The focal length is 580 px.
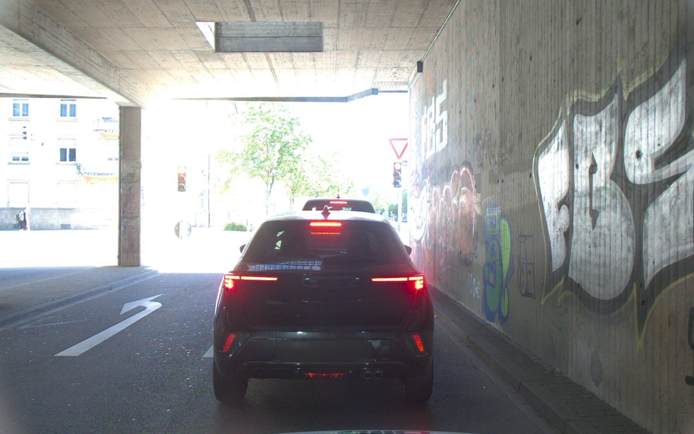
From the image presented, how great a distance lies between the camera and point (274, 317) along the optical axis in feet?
14.7

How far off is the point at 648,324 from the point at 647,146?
1.19 metres

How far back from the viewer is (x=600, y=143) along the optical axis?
482cm

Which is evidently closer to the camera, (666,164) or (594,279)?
(666,164)

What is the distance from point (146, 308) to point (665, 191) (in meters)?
7.87

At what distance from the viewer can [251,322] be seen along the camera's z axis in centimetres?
432

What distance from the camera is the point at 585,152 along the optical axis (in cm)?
508

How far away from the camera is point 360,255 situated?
447 cm

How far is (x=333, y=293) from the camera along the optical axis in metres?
4.25

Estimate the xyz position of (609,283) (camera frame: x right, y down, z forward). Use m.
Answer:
(2.04, 0.53, 4.62)

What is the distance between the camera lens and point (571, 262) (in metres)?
5.40

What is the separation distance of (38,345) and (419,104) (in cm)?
1015

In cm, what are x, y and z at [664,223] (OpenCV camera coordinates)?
(209, 6, 390)

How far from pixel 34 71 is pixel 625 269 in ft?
46.9

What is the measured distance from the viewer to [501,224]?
7.51m

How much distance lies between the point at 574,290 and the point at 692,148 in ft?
6.55

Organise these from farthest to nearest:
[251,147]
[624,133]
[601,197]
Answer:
[251,147]
[601,197]
[624,133]

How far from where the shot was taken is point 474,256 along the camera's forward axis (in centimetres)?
892

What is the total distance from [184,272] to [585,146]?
12.1 m

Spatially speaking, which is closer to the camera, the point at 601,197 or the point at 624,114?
the point at 624,114

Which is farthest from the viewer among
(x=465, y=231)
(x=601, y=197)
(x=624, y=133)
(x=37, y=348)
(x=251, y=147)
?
(x=251, y=147)

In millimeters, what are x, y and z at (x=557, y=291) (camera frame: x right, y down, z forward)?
(1991, 723, 5671)

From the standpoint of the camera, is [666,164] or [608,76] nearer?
[666,164]
